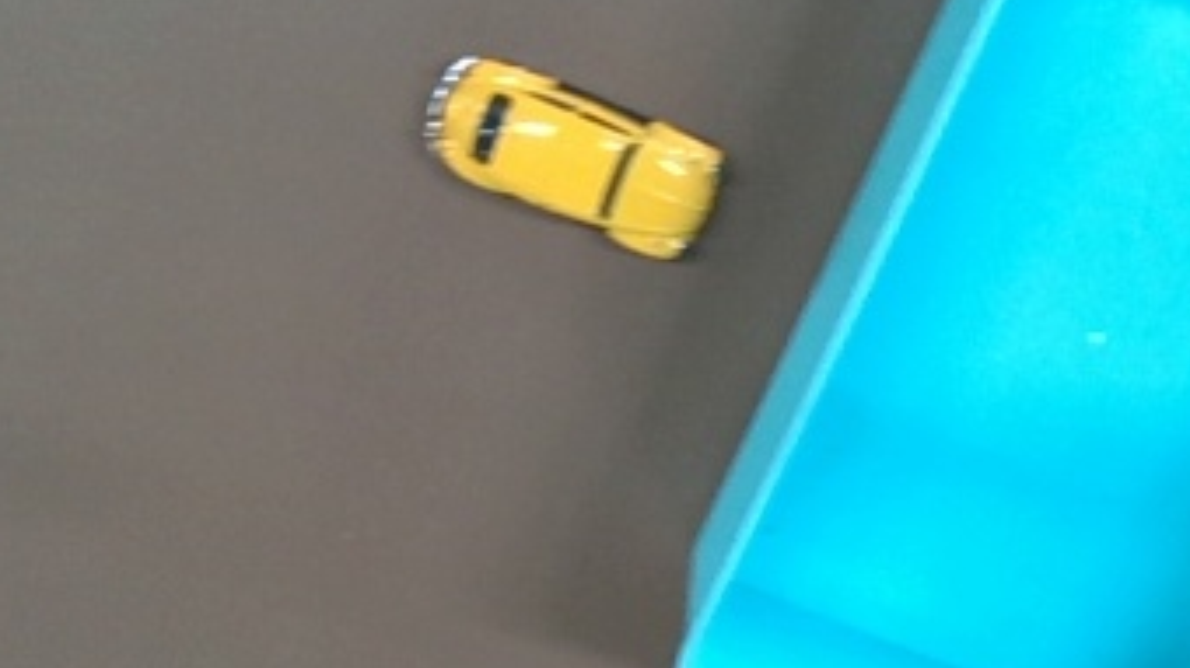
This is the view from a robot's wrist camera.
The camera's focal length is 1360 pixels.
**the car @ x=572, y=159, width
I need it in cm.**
Roughly 4.4 centimetres.

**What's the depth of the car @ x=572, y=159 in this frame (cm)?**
Roughly 48.7 centimetres.

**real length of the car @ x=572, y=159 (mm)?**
112 millimetres or so.

